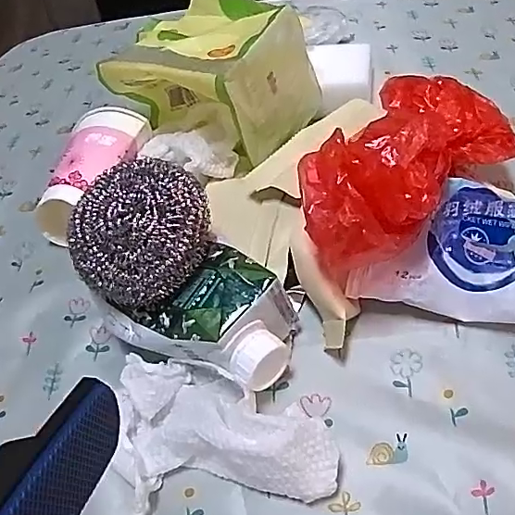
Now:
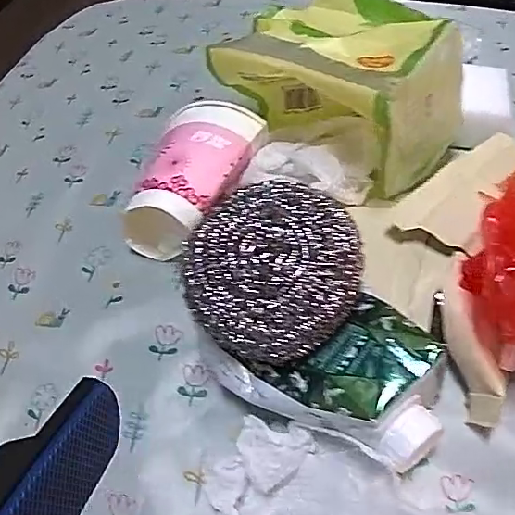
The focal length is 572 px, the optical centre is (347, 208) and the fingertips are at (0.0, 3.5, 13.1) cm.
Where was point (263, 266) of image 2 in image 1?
[124, 226]
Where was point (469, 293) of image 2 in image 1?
[308, 234]
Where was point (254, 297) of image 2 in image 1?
[119, 252]
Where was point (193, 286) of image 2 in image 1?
[75, 250]
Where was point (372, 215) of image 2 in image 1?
[239, 184]
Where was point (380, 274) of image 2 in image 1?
[241, 230]
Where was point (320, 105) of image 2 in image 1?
[194, 98]
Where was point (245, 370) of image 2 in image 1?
[128, 318]
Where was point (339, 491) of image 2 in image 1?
[204, 409]
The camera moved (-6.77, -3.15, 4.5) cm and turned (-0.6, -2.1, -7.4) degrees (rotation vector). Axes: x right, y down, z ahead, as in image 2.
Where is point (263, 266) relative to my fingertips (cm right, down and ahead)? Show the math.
Match in image 1: (124, 226)
Lens distortion: too large to triangulate
Depth ~ 23.1 cm
Right of the camera = (x - centre x) * depth / focal length = (263 - 347) * 23.1 / 572 = -3.4 cm
Down from the camera = (y - centre y) * depth / focal length = (266 - 208) * 23.1 / 572 = 2.3 cm
From the fingertips = (right, down, depth) - fingertips = (-3.4, 2.3, 23.1) - (0.0, 3.5, 13.1) = (-3.4, -1.2, 10.0) cm
Would closing now pinch that exact spot? no
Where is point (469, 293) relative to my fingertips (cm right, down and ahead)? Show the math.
Match in image 1: (308, 234)
Lens distortion: small
With the camera's turn undone = (308, 234) rotated by (0.6, 2.1, 7.4) degrees = (326, 224)
Parallax in x = 326 - 469 = -143 px
Pixels from centre = 326 - 347 = -21 px
Depth = (focal length * move right - pixels from centre * move ahead) / parallax = (572 * (-6.77) - (-21) * 4.5) / (-143) = (-3872.44 - (-94.5)) / (-143) = -3777.94 / (-143) = 26.4 cm
Right of the camera ~ 5.8 cm
Down from the camera ~ 4.0 cm
From the fingertips = (right, down, depth) - fingertips = (5.8, 4.0, 26.4) - (0.0, 3.5, 13.1) = (5.8, 0.5, 13.3) cm
Would closing now pinch that exact spot? no
